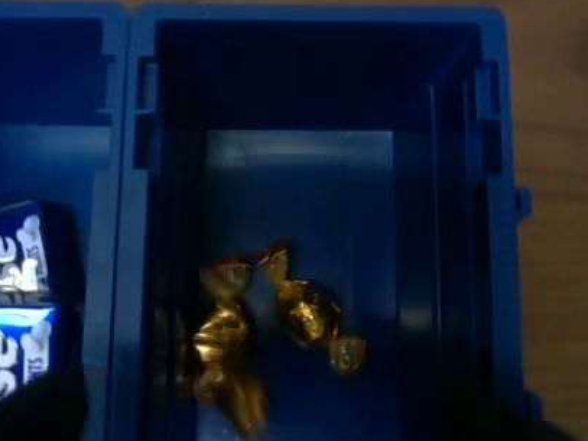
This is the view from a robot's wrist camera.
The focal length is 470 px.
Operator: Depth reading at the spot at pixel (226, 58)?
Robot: 14.3 centimeters
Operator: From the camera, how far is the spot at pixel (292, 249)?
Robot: 19.6 centimeters
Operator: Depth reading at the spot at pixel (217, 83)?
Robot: 15.9 centimeters
